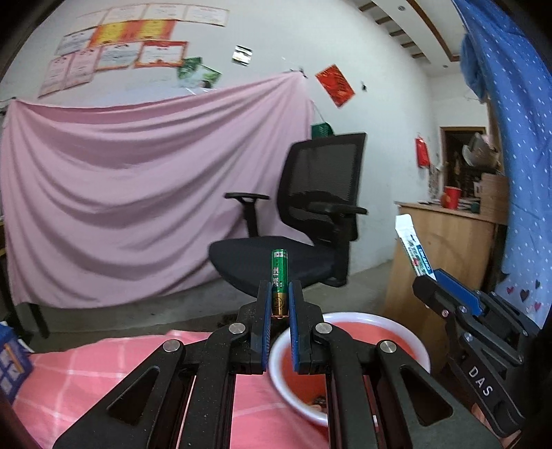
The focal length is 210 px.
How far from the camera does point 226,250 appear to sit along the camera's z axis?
2.572ft

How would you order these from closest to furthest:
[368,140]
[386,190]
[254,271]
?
1. [254,271]
2. [368,140]
3. [386,190]

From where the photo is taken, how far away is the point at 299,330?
77 mm

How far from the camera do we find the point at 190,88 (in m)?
0.860

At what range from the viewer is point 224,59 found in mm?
902

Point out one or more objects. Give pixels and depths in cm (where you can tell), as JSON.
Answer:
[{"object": "wooden cabinet", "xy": [445, 249], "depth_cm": 56.5}, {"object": "blue box", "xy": [9, 363]}, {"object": "sachet", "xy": [412, 247], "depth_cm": 14.7}, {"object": "green battery", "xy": [278, 276], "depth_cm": 11.8}, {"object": "pink checked cloth", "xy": [104, 373]}, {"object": "pink sheet", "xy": [138, 193], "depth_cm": 79.9}]

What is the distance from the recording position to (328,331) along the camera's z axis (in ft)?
0.237

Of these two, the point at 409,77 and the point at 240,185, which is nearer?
the point at 240,185

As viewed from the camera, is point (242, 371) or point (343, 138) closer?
point (242, 371)

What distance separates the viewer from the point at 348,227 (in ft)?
1.984

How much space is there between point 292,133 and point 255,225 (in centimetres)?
59.4

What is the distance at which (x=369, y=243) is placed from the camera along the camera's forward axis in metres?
1.819

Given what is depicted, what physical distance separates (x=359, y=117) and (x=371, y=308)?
151.0 cm

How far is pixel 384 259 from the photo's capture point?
2026 millimetres

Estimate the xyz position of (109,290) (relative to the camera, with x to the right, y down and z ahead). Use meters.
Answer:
(-0.809, 0.278, 0.755)

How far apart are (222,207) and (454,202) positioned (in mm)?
1042

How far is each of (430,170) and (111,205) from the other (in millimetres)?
3602

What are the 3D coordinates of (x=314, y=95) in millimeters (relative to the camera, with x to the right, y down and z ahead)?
(262, -967, 1250)
